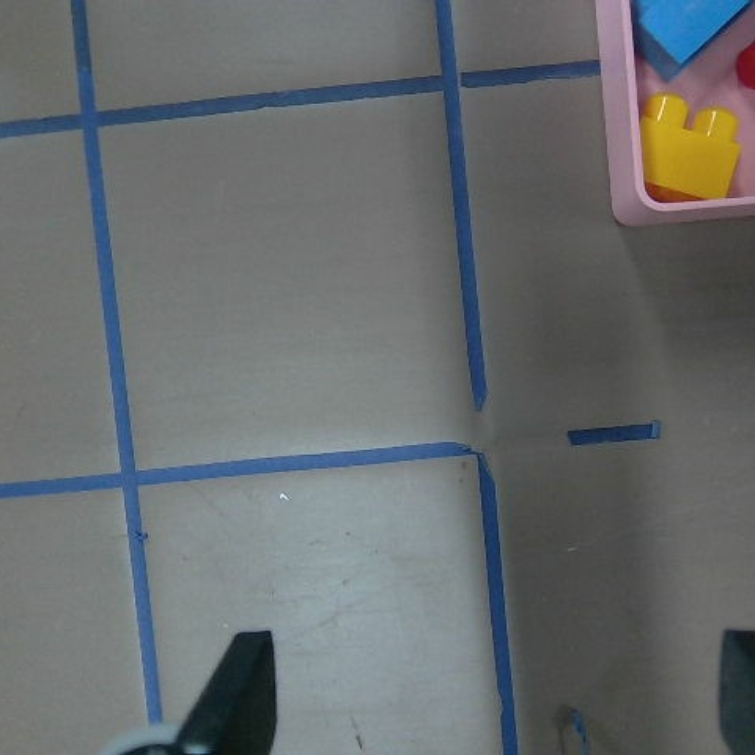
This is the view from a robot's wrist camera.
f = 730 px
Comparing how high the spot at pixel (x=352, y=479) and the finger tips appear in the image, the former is higher.
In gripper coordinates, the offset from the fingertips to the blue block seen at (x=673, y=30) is 12.1cm right, 23.4cm up and 30.4cm forward.
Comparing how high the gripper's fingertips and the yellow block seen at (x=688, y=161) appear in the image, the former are lower.
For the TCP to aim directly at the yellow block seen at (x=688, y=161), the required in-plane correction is 13.1cm right and 15.7cm up.
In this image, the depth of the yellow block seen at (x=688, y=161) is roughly 44.0cm.
